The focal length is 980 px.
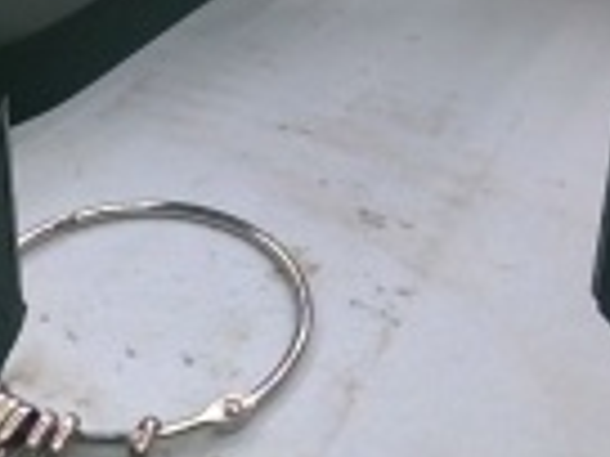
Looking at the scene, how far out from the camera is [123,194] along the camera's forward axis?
0.28 meters

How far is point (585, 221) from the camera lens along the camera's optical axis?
28.6 centimetres

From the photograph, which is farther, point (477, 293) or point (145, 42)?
point (145, 42)

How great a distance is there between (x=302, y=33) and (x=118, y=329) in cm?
16.4

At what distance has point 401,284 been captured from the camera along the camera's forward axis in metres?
0.26

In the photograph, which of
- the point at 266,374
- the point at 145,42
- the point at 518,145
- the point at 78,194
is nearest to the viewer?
the point at 266,374

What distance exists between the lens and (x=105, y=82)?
33.2cm

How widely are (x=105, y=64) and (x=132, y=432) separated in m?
0.16

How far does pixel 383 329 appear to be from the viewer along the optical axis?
24.8 cm

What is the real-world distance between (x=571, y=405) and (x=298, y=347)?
0.06 metres

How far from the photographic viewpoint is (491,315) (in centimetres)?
25.3

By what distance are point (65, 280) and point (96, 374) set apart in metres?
0.04

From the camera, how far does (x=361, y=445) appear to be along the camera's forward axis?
22.0 cm

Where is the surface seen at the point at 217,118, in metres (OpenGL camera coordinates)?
(-0.029, 0.036, -0.317)

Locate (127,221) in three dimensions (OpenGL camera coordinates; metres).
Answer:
(-0.051, 0.002, -0.274)

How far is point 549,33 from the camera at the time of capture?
37.3cm

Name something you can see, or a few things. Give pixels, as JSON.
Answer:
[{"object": "large metal key ring", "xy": [172, 315]}]
